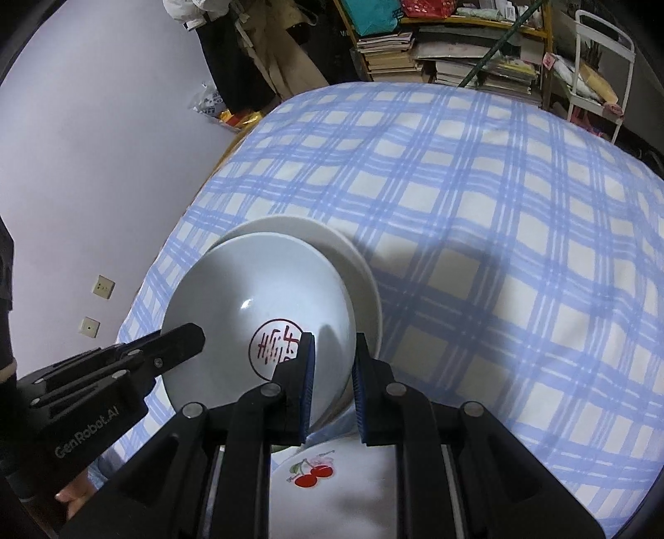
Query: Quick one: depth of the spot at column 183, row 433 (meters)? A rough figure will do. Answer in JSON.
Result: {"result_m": 0.05}
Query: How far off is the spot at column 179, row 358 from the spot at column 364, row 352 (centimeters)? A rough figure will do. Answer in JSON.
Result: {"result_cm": 10}
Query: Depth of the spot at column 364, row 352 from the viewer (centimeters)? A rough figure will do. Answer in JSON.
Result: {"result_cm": 10}
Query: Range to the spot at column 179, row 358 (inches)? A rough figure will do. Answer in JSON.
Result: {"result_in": 5}
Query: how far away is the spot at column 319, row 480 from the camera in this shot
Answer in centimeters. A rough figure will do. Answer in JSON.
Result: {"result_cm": 13}
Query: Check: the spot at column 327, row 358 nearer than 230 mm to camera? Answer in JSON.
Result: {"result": true}
